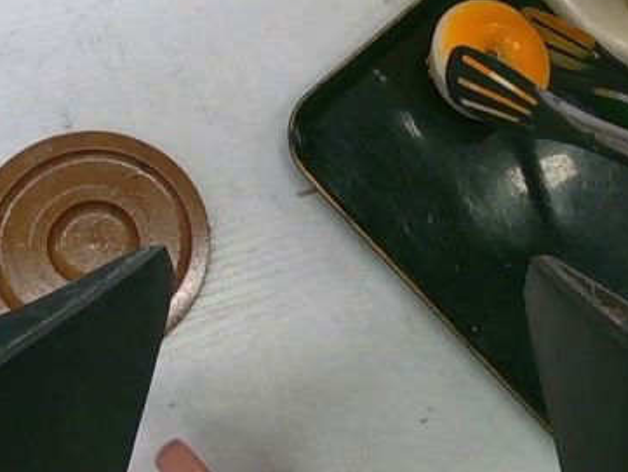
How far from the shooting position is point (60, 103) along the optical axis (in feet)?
1.129

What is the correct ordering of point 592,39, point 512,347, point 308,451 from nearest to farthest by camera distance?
point 308,451 < point 512,347 < point 592,39

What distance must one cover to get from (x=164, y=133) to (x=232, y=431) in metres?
0.150

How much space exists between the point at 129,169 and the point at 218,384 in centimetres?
11.2

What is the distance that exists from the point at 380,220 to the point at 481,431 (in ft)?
0.398

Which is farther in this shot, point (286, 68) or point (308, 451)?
point (286, 68)

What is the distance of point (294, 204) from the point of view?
358mm

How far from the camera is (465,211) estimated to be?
372 mm

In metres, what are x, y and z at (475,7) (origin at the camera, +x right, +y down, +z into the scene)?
(0.087, -0.123, 0.356)

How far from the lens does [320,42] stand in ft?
1.231

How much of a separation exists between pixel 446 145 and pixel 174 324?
0.566 feet

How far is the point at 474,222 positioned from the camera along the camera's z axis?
0.372 meters

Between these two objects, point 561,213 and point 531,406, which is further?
point 561,213

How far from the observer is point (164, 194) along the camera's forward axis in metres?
0.343

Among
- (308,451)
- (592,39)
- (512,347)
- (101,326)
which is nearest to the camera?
(101,326)

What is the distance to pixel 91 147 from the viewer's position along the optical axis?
33.9 centimetres

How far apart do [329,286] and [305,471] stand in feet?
0.293

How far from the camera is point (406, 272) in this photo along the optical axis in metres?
0.358

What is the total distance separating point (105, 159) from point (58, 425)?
25.4 cm

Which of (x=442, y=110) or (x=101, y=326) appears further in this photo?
(x=442, y=110)

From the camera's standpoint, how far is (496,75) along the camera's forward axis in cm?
33.3

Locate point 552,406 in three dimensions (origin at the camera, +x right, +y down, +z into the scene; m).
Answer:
(0.045, 0.032, 0.128)

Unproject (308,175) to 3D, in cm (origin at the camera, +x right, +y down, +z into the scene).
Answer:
(-0.2, -3.1, 35.2)
